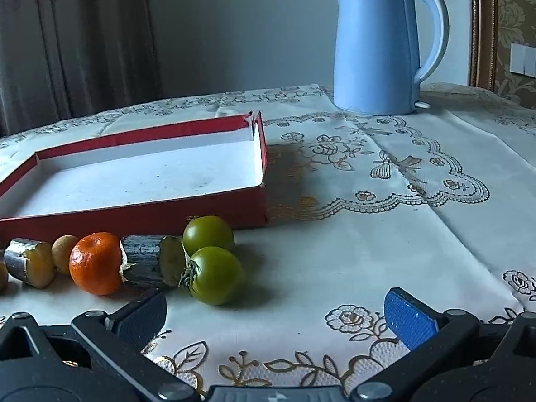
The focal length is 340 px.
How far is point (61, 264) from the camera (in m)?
0.210
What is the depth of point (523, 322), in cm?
7.2
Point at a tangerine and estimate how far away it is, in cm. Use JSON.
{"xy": [96, 257], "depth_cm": 19.3}
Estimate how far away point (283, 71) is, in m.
1.182
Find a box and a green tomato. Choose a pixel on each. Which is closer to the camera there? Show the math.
Box: at (146, 180), depth ≈ 34.6 cm
Green tomato: at (207, 231), depth ≈ 21.4 cm
Compare the depths: 21.4 < 34.6
Closer to the camera: green tomato
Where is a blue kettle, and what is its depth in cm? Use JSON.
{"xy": [378, 71], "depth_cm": 48.6}
